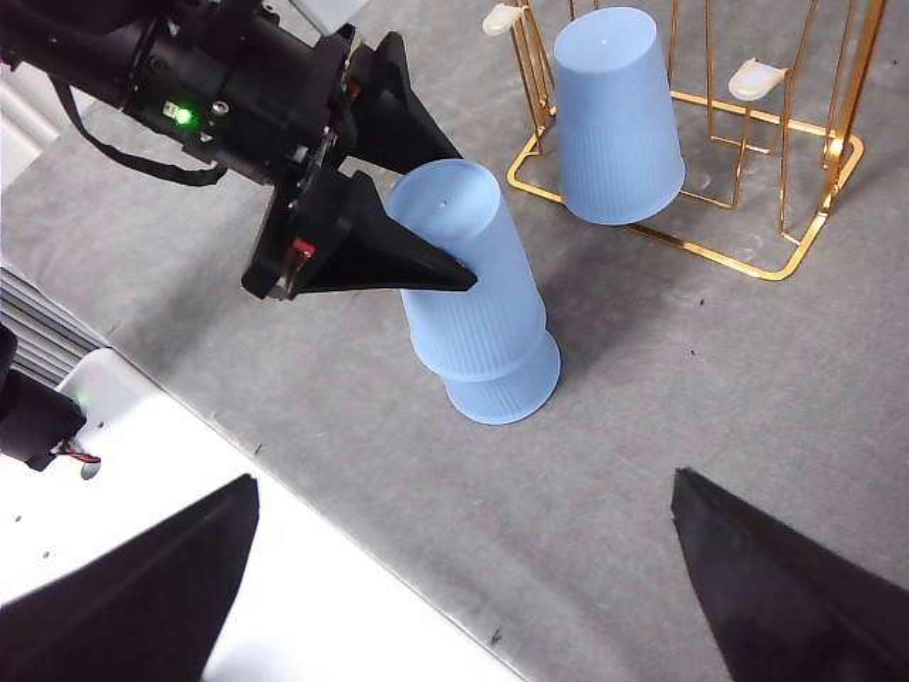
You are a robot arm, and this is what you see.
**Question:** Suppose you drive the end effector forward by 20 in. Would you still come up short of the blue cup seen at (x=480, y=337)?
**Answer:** no

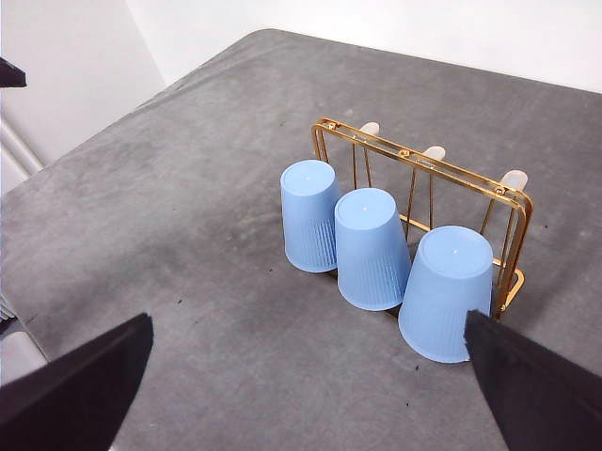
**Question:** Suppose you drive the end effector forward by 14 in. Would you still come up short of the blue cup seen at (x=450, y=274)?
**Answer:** no

